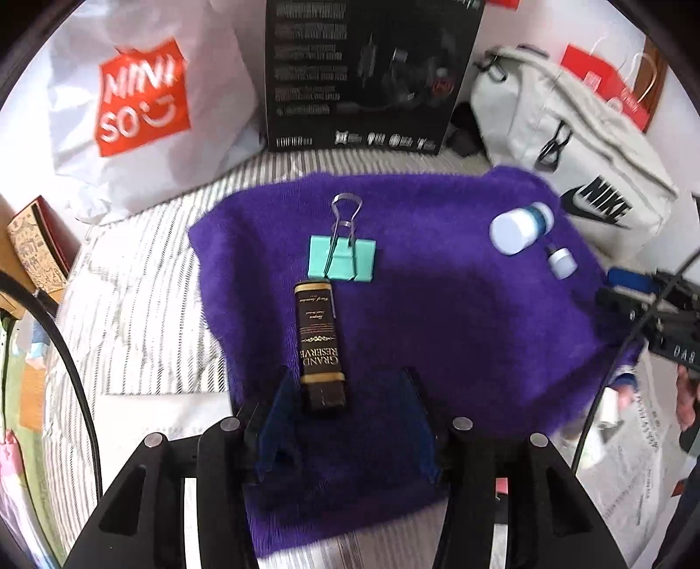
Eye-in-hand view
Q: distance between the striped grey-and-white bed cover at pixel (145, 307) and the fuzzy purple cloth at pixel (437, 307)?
21.0 cm
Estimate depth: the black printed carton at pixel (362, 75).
19.3 cm
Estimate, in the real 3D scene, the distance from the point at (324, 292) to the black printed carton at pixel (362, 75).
22.3 cm
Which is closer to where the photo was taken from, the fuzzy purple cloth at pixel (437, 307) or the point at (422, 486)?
the point at (422, 486)
